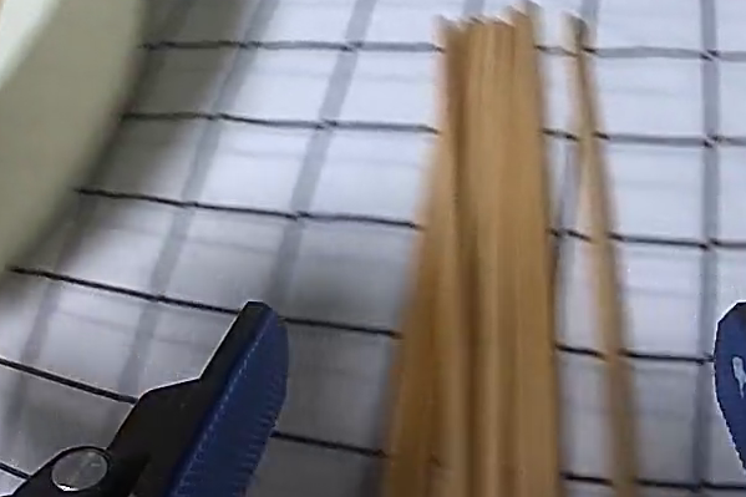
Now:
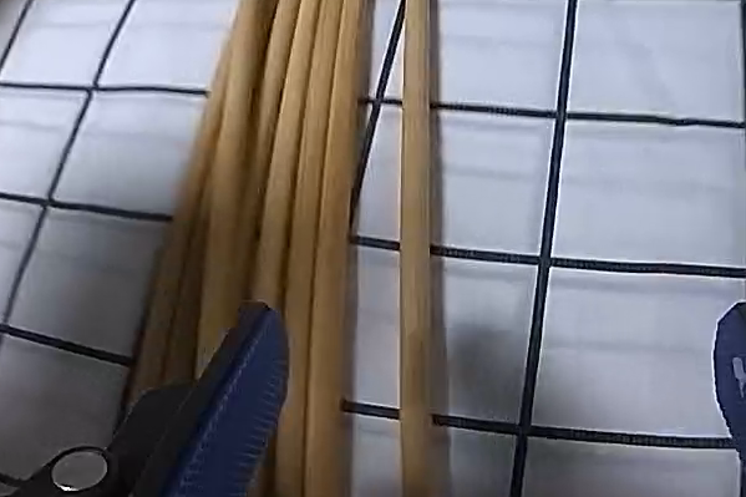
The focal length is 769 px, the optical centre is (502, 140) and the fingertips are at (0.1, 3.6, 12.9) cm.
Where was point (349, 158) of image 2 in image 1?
[545, 280]
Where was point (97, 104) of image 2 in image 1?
[304, 230]
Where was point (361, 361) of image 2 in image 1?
[577, 442]
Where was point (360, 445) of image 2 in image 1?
out of view
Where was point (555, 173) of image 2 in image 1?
[711, 292]
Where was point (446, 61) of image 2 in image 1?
[616, 201]
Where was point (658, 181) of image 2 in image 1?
out of view
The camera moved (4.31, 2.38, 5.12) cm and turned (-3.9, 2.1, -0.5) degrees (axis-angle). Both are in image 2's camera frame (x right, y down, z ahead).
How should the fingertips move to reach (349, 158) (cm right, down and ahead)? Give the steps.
Match in image 1: (545, 280)
Lens distortion: small
Without the rotation = (545, 280) rotated by (3.9, -2.1, 0.5) degrees = (515, 227)
Disparity in x = 515 - 349 = 166 px
Pixels from centre = 515 - 502 = 13 px
Depth = (focal length × move right - pixels from centre × move ahead) / disparity = (769 × 4.31 - 13 × 5.12) / 166 = (3314.39 - 66.56) / 166 = 3247.83 / 166 = 19.6 cm
Right of the camera = (x - centre x) × depth / focal length = (349 - 502) × 19.6 / 769 = -3.9 cm
Down from the camera = (y - centre y) × depth / focal length = (158 - 140) × 19.6 / 769 = 0.5 cm
From the fingertips = (right, down, depth) - fingertips = (-3.9, 0.5, 19.6) - (0.1, 3.6, 12.9) = (-4.0, -3.1, 6.7) cm
Between the fingers? no
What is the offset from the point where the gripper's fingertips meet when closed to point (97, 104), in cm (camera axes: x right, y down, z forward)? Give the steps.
Match in image 1: (304, 230)
Lens distortion: too large to triangulate
Depth by eye ≈ 20.8 cm
Right of the camera ≈ -12.2 cm
Down from the camera ≈ -1.1 cm
From the fingertips = (right, down, depth) - fingertips = (-12.2, -1.1, 20.8) - (0.1, 3.6, 12.9) = (-12.3, -4.7, 7.9) cm
Between the fingers? no
